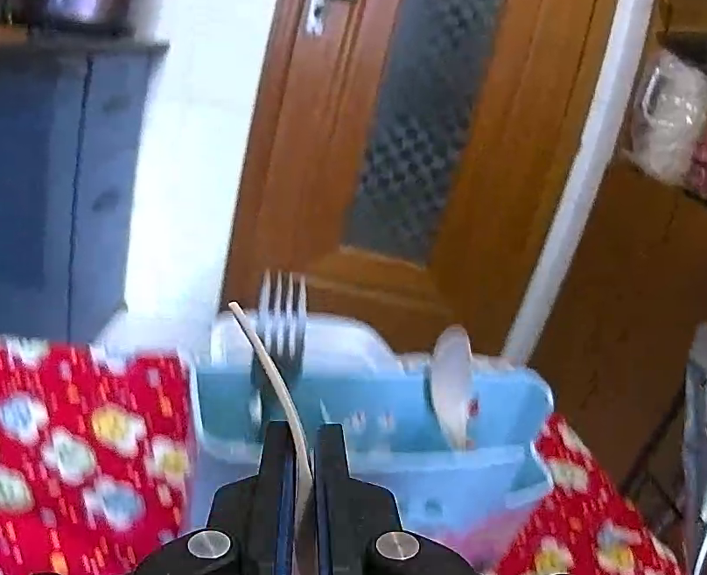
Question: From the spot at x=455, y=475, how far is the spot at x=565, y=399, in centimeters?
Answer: I get 115.4cm.

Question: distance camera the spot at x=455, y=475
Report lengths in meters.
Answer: About 0.223m from the camera.

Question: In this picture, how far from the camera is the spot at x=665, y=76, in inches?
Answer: The camera is 42.1in from the spot at x=665, y=76.

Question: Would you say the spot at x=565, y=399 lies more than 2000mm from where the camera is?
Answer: No

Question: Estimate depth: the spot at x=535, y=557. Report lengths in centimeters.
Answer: 34.2cm from the camera.

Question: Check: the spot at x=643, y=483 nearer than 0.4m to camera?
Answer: No

